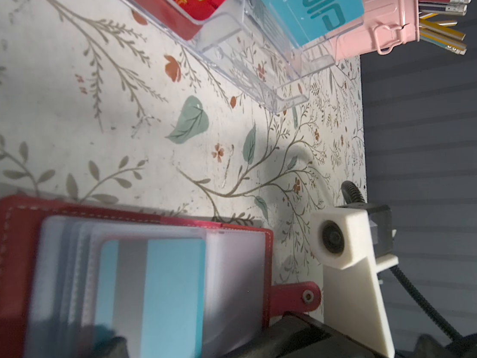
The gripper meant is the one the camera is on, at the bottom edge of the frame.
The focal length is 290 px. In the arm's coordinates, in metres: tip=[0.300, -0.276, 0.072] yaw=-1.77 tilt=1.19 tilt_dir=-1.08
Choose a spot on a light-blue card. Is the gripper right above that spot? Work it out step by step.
Light-blue card: at (169, 308)
Going straight down, the gripper lands at: (161, 334)
Gap right in the picture: about 0.002 m
Gap up in the picture: about 0.009 m
Picture right, in the arm's axes = (cos(yaw), sin(yaw)) = (cos(-1.77), sin(-1.77)) = (-0.198, -0.980)
Picture up, in the arm's axes = (-sin(yaw), cos(yaw)) = (0.980, -0.198)
Move = gap right * picture right + gap up * picture up = 0.002 * (-0.198, -0.980) + 0.009 * (0.980, -0.198) = (0.008, -0.004) m
Target = tip + move = (0.300, -0.276) + (0.008, -0.004) = (0.308, -0.280) m
Length of the move = sqrt(0.008^2 + (-0.004)^2) = 0.009 m
Lined up (within 0.02 m)? 0.009 < 0.02, so yes
